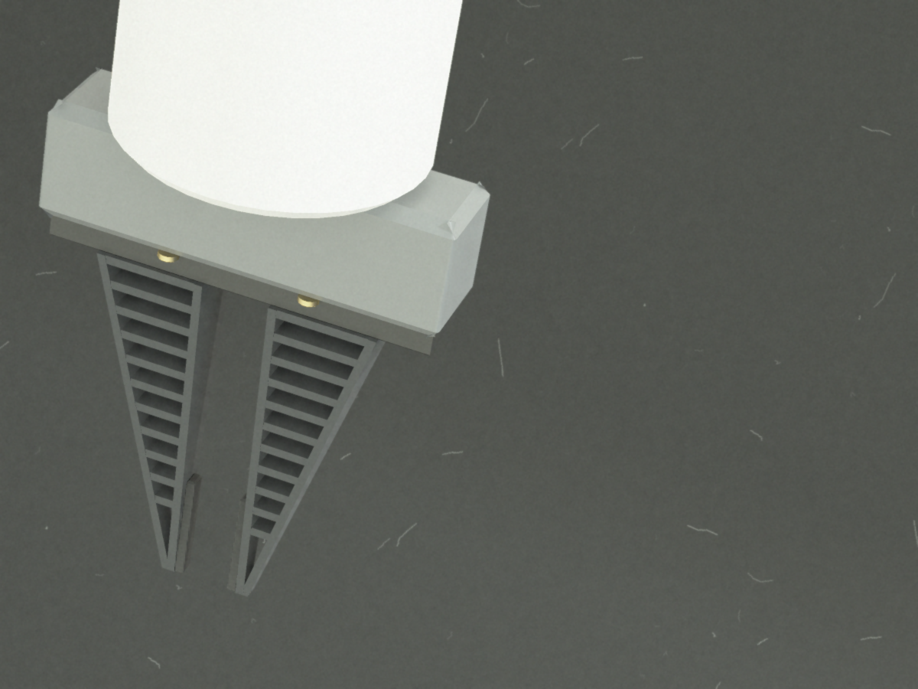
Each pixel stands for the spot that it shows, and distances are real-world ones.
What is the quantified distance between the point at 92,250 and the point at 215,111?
1140 millimetres

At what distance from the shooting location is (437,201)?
2.034ft

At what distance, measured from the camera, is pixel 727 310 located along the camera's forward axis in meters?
1.71

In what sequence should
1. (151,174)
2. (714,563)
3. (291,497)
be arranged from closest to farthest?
(151,174) → (291,497) → (714,563)

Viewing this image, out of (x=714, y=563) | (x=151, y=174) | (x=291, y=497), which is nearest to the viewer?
(x=151, y=174)

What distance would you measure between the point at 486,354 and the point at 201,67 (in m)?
1.12

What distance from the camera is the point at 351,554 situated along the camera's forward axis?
167.6 centimetres

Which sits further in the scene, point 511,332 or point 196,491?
point 511,332

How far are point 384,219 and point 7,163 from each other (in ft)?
3.76

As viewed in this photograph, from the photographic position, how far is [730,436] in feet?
5.54

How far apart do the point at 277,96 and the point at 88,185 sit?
0.231 ft

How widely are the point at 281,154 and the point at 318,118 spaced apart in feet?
0.04

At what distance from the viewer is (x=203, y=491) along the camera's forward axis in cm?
168.5

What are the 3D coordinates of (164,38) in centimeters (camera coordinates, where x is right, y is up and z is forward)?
(-6.1, 6.3, 58.9)

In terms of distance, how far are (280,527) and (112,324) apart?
0.06 meters

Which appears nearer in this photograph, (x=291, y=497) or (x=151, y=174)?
(x=151, y=174)

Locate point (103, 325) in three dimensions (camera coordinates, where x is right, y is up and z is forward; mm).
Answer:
(-212, 11, 1707)

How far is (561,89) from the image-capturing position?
1736 mm

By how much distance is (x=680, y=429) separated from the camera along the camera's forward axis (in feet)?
5.55

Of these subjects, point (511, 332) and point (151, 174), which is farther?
point (511, 332)

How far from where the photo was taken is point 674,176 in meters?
1.72

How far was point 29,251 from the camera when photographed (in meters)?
1.72

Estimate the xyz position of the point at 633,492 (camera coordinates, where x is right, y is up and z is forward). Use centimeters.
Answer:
(10.2, -8.7, 168.3)
